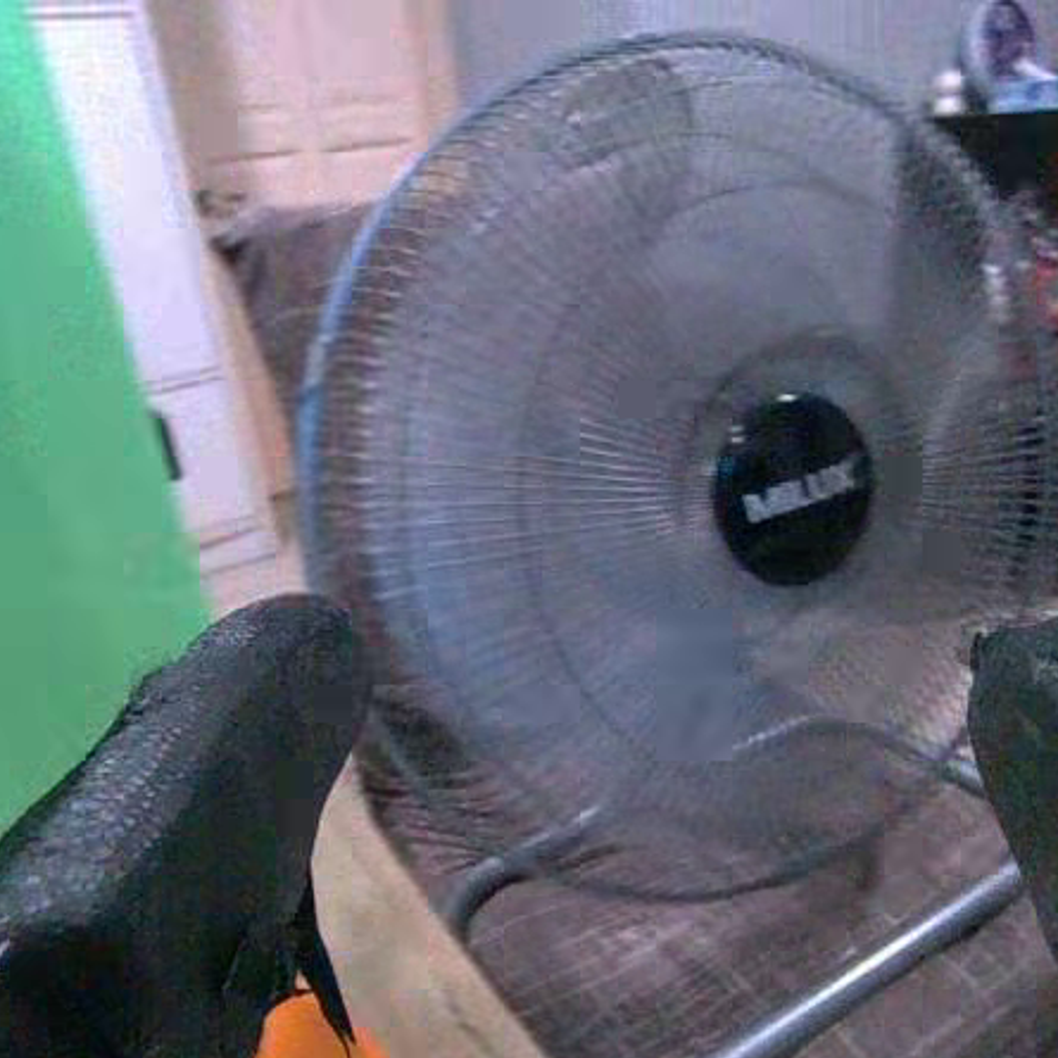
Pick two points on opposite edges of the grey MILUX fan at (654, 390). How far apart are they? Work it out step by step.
Real size ≈ 37.9 cm
Endpoints: (535, 79), (835, 858)
Size in the image = √((835 - 535)² + (858 - 79)²) = 835 px
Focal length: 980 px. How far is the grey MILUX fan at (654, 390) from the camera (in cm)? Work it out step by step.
Distance = focal length · real size / size in the image = 980 · 37.9 / 835 = 44.5 cm
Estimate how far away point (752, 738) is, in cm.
46.4
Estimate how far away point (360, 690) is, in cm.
9.8
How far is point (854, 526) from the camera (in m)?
0.452
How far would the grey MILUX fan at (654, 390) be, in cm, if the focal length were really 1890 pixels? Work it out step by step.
Distance = focal length · real size / size in the image = 1890 · 37.9 / 835 = 85.8 cm
